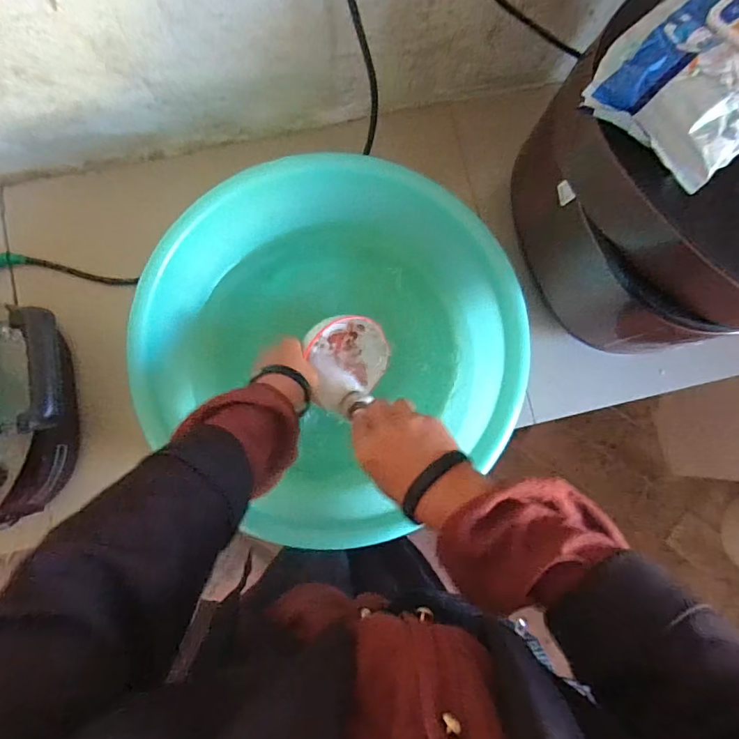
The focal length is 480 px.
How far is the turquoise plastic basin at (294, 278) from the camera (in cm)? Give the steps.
Edge pixels: (127, 351), (529, 351)
Real size ≈ 44.3 cm
Apparent size = 529 − 127 = 402 px
Distance = focal length × real size ÷ apparent size = 480 × 44.3 ÷ 402 = 52.9 cm
